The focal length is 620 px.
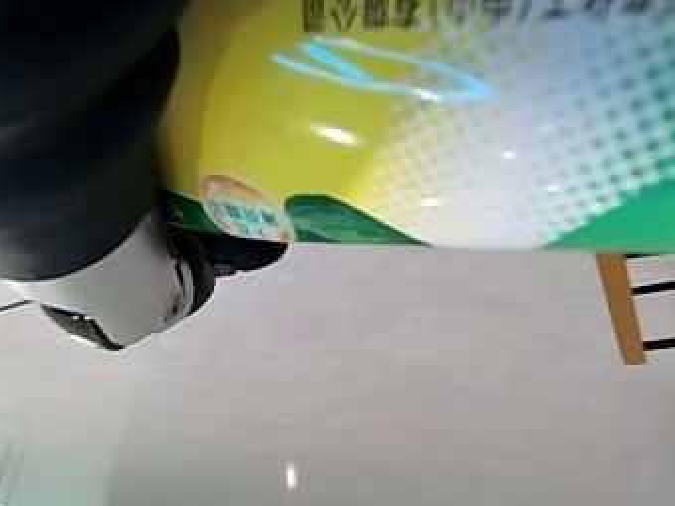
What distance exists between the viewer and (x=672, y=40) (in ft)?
0.249

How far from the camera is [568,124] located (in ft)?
0.299

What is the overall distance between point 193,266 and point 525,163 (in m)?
0.062

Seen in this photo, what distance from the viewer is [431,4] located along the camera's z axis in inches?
3.69

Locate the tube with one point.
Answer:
(511, 46)

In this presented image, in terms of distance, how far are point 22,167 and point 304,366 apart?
66.6 cm

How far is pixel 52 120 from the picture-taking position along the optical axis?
69 millimetres

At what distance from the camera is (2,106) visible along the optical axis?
63 millimetres

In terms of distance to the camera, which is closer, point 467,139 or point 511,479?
point 467,139

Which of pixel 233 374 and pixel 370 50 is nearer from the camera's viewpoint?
pixel 370 50

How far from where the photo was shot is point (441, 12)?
9.4cm

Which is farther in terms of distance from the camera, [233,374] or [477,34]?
[233,374]

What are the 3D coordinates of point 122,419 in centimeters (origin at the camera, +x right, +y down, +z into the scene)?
(-32.4, 25.0, 90.9)

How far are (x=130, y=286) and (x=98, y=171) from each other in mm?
31

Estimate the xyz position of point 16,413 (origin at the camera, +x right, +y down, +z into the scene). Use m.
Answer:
(-0.490, 0.246, 0.914)

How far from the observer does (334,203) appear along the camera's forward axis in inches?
4.53

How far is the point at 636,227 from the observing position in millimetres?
85

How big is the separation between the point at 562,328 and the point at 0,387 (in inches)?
28.14
